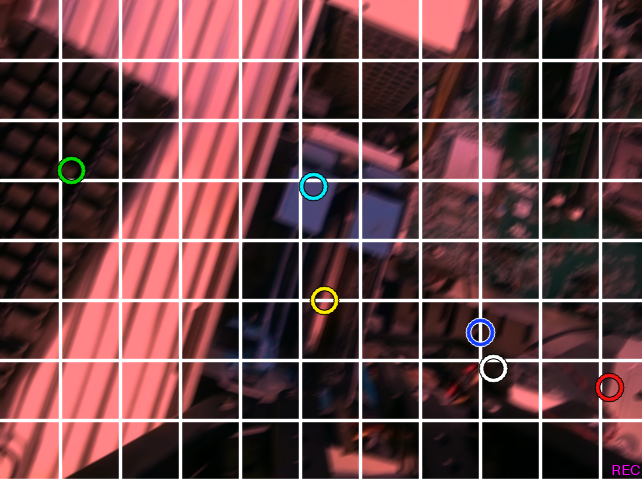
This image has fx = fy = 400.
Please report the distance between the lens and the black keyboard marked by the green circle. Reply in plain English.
From the lens, the black keyboard marked by the green circle is about 0.282 m away.
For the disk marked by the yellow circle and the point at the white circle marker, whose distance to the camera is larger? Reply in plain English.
Comparing how far the disk marked by the yellow circle and the point at the white circle marker are from the camera, the farther is the point at the white circle marker.
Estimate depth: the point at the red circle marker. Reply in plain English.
Seen from the camera, the point at the red circle marker lies at a depth of 0.265 m.
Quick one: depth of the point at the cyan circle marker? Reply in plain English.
The point at the cyan circle marker is at a depth of 0.181 m.
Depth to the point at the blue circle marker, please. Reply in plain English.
Looking through the camera, the point at the blue circle marker is about 0.260 m away.
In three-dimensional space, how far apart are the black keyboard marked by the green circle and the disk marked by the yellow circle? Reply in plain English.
distance from the black keyboard marked by the green circle to the disk marked by the yellow circle is roughly 0.219 m
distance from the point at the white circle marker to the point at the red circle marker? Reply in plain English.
In the real scene, the point at the white circle marker and the point at the red circle marker are separated by 0.085 m, point to point.
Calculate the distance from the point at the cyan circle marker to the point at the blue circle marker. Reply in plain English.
The direct distance between the point at the cyan circle marker and the point at the blue circle marker works out to 0.159 m.
